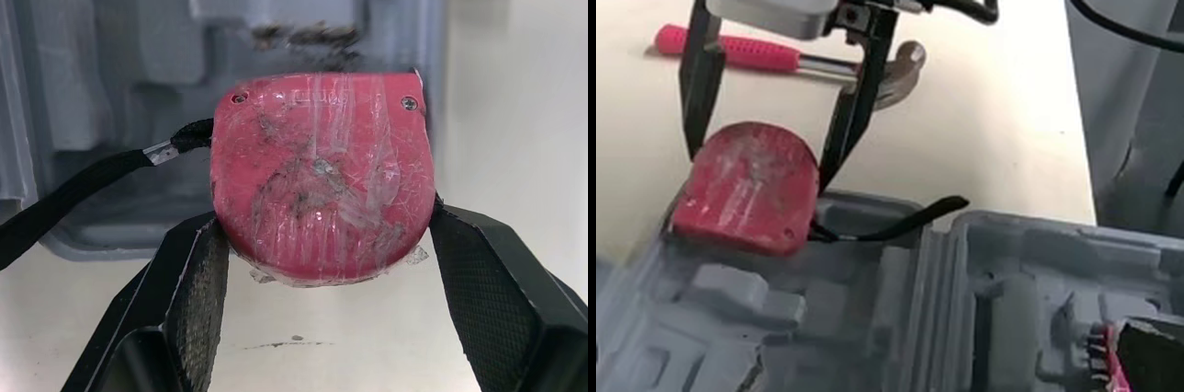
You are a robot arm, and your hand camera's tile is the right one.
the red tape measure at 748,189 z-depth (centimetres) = 32.4
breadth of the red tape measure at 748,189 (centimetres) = 5.5
